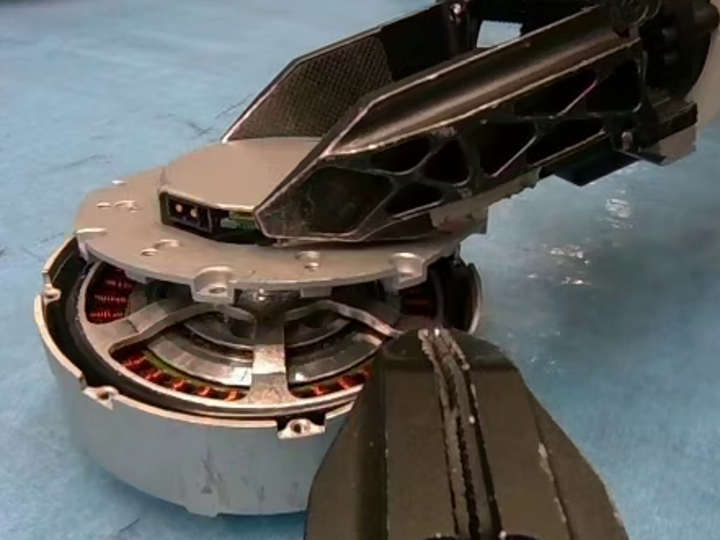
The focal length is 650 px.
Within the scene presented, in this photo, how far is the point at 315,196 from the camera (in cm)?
11.3

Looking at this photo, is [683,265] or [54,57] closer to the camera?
[683,265]

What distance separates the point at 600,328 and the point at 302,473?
10.6 cm

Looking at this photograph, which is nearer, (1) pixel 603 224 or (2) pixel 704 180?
(1) pixel 603 224

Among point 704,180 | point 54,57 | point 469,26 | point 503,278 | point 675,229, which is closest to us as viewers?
point 469,26

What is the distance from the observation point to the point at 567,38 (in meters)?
0.114

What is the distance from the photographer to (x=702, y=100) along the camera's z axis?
0.139 m

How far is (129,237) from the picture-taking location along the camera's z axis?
12.5cm

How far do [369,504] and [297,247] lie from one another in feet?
0.213

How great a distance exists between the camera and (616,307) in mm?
190

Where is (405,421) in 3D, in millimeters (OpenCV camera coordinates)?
(5, 17, 71)

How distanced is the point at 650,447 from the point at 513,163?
7.7cm

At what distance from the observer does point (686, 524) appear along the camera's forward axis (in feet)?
0.411

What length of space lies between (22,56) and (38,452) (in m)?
0.339

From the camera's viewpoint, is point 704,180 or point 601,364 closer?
point 601,364

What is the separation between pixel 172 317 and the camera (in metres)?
0.122

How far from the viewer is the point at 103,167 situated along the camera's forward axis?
263 millimetres

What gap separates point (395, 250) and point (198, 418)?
0.045 metres

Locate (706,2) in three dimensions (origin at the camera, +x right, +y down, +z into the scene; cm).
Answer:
(7.1, -5.5, 13.2)

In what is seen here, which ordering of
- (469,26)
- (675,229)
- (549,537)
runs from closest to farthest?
(549,537), (469,26), (675,229)

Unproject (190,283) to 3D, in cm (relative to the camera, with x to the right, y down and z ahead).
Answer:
(-3.0, 0.2, 11.3)

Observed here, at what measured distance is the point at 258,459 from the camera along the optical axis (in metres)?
0.106

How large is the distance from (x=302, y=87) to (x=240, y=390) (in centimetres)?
8.2
